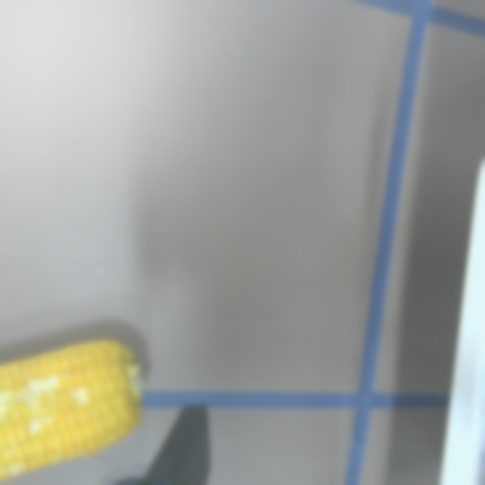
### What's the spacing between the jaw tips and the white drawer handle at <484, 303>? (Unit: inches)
2.4

